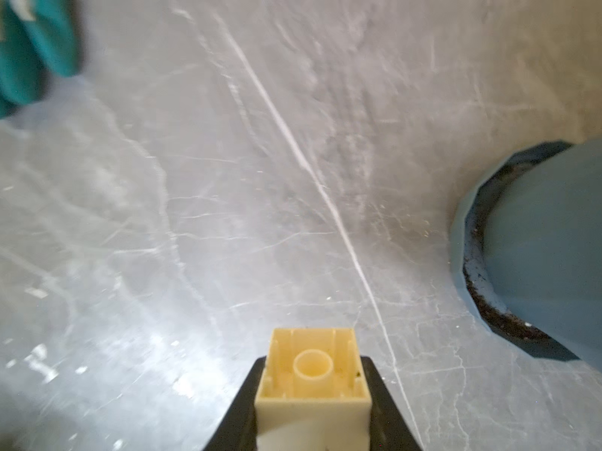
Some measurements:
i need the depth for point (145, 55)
Approx. 185 mm
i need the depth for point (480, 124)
Approx. 185 mm
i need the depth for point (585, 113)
Approx. 185 mm
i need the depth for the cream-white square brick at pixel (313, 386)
Approx. 75 mm
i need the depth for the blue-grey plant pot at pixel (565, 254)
Approx. 104 mm
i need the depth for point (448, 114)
Approx. 185 mm
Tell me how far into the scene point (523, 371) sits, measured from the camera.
Approx. 182 mm
